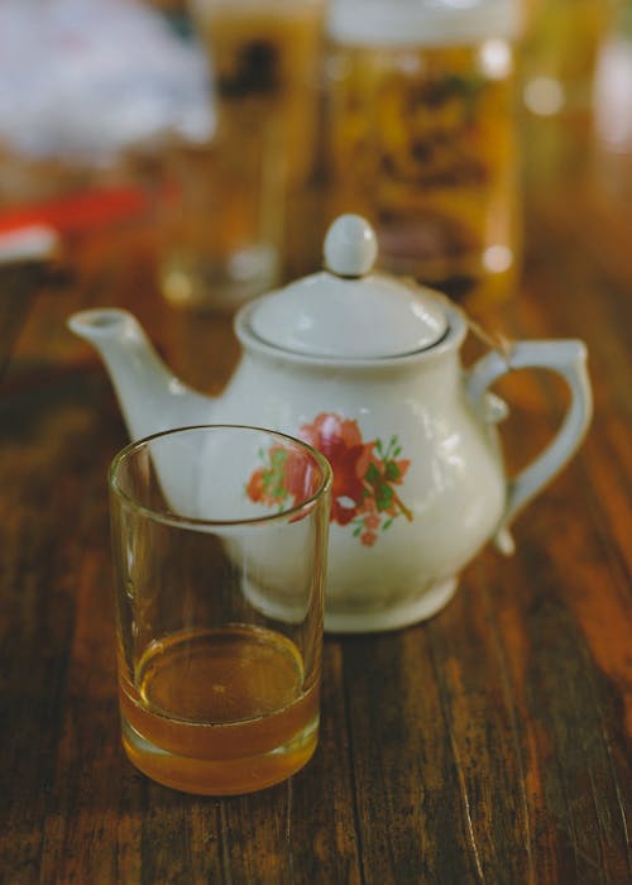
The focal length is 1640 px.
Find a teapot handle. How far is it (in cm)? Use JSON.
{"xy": [568, 431], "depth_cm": 56.4}
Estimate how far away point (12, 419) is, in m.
0.72
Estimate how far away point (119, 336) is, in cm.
56.2
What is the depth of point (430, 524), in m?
0.53
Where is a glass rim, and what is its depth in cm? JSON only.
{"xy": [216, 522], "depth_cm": 45.3}
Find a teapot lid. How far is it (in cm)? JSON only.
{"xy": [348, 306], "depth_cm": 52.4}
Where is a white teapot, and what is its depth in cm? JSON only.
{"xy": [364, 424], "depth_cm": 52.4}
